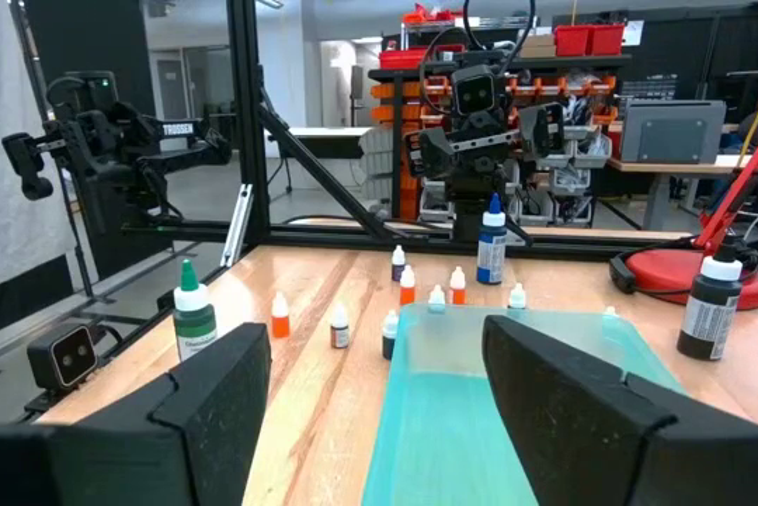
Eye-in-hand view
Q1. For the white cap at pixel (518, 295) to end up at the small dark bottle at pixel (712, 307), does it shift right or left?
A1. right

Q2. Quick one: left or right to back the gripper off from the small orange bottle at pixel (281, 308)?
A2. right

